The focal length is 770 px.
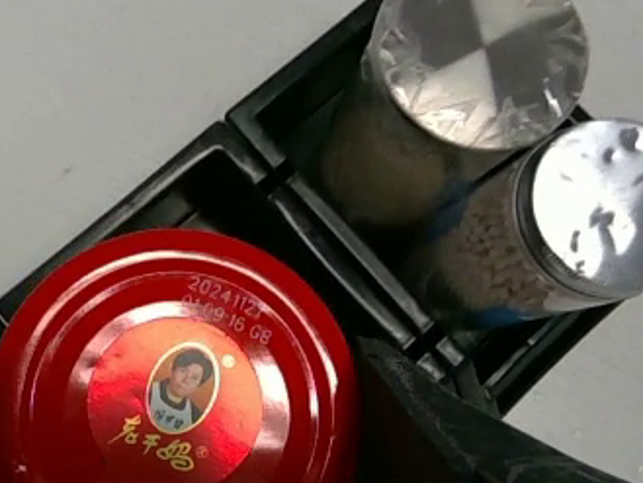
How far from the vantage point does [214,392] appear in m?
0.117

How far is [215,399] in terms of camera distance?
4.59 inches

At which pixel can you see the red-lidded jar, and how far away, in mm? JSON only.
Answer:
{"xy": [171, 419], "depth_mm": 114}

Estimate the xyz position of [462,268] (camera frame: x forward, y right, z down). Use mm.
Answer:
(312, 54, 11)

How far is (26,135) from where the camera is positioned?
0.380m

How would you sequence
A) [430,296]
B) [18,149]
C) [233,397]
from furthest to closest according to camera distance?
[18,149], [430,296], [233,397]

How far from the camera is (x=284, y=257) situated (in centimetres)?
32.9

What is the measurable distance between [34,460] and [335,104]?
0.277m

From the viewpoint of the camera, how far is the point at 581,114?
0.310 metres

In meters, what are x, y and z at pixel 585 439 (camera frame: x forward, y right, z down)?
(0.399, 0.129, 0.098)

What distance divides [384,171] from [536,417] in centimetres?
16.4

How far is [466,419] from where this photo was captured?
0.338 ft

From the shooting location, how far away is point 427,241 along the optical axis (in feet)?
1.139

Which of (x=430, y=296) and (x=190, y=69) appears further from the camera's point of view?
(x=190, y=69)

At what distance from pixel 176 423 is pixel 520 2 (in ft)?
0.649

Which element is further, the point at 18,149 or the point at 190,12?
the point at 190,12

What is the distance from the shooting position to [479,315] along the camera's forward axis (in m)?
0.332

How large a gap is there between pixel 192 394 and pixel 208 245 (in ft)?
0.080
